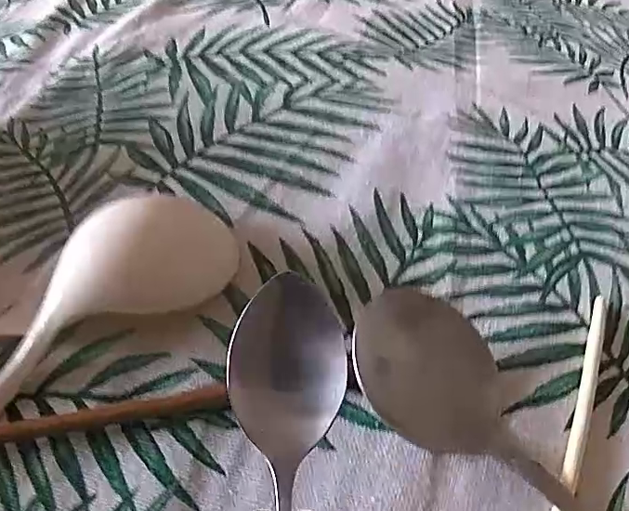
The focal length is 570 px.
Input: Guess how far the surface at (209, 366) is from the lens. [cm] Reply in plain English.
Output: From the lens, the surface at (209, 366) is about 16.4 cm away.
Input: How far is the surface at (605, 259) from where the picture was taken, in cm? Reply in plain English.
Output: From the viewpoint of this photo, the surface at (605, 259) is 20.3 cm away.
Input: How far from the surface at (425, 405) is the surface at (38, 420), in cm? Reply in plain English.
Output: Between the surface at (38, 420) and the surface at (425, 405), the distance is 10.9 cm.
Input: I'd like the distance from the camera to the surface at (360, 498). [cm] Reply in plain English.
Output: The z-distance from the camera to the surface at (360, 498) is 14.0 cm.
